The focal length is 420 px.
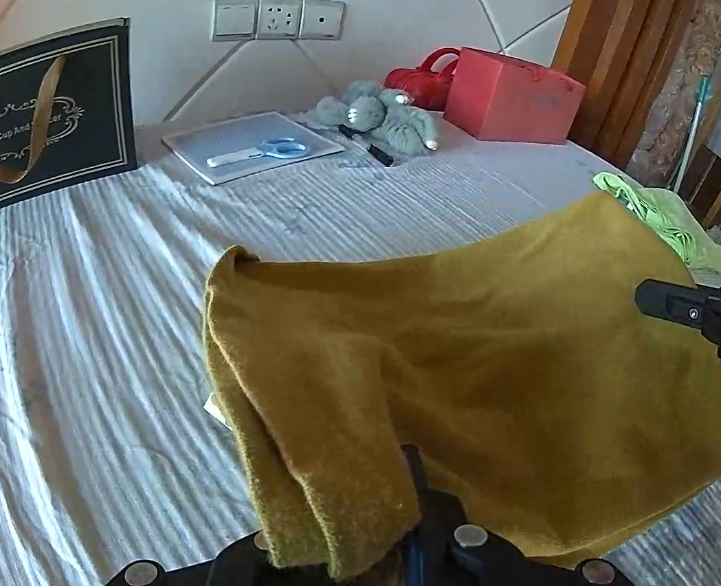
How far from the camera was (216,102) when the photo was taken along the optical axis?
751 mm

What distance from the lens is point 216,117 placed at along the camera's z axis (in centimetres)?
77.3

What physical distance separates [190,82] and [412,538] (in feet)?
2.760

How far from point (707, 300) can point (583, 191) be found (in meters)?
0.557

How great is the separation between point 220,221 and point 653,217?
657 mm

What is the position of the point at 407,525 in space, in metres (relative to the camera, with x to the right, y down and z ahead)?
(0.010, 0.048, 0.078)

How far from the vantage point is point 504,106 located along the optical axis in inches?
25.55

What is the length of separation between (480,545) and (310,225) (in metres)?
0.358

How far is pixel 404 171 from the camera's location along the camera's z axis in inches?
20.60

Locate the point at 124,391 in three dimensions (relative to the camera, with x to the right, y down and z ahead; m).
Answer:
(-0.155, 0.059, 0.241)

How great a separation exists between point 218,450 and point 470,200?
1.335 ft

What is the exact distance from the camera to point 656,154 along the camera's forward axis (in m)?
1.281

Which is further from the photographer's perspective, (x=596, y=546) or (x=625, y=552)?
(x=625, y=552)

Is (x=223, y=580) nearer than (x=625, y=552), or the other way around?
(x=223, y=580)

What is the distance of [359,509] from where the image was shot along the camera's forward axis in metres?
0.077

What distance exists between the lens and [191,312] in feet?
0.979

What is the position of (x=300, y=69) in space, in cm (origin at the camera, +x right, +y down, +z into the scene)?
(-12.2, -46.3, 78.0)

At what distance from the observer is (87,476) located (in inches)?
7.64

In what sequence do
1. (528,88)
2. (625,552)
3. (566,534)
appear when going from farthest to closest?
(528,88), (625,552), (566,534)

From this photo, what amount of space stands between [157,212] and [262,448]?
366 millimetres

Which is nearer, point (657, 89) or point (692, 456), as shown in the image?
point (692, 456)

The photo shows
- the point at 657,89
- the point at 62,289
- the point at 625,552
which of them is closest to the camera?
the point at 625,552

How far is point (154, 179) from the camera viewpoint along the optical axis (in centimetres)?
43.0
